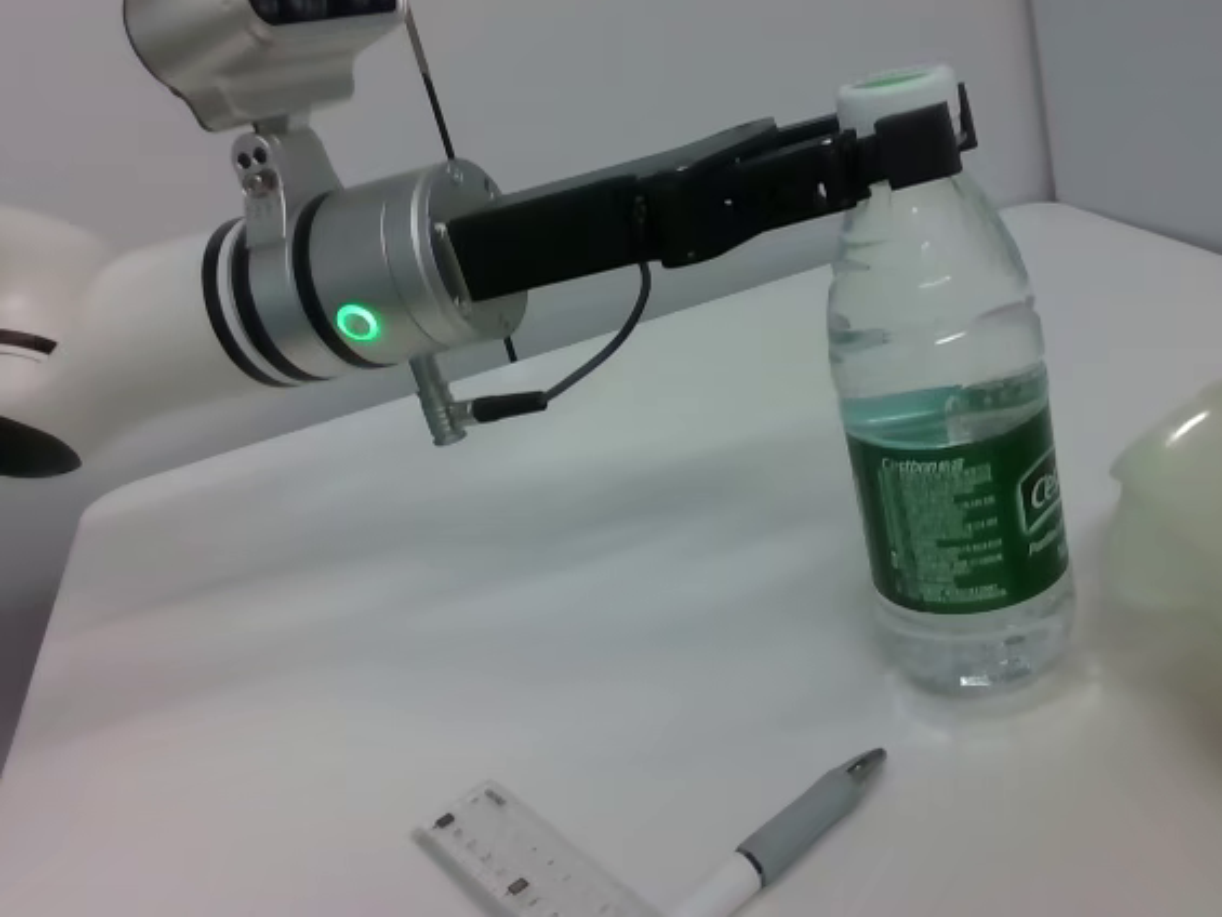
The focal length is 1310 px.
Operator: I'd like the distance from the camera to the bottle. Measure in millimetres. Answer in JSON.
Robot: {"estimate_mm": 353}
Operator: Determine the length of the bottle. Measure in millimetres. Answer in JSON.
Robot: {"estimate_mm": 151}
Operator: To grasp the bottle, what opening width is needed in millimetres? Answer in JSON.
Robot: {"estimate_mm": 56}
